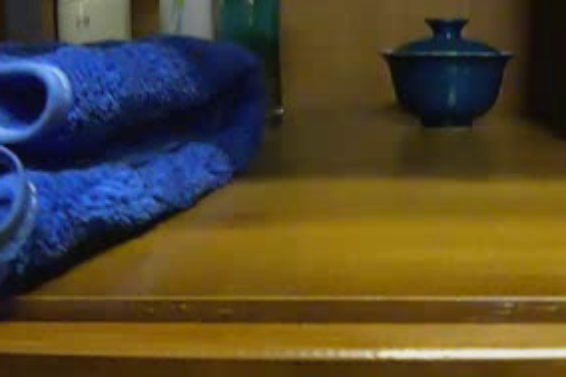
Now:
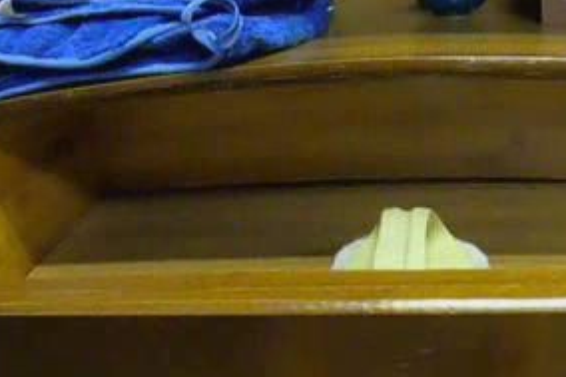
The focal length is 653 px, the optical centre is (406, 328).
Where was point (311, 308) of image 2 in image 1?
moved
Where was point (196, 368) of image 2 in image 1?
moved
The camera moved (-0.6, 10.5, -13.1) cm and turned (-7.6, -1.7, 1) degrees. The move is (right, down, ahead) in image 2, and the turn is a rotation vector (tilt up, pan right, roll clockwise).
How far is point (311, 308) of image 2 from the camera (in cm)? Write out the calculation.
In image 1: it moved, so can't triangulate
Depth ≈ 10.8 cm
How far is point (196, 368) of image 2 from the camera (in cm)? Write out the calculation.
In image 1: it moved, so can't triangulate
Depth ≈ 11.5 cm
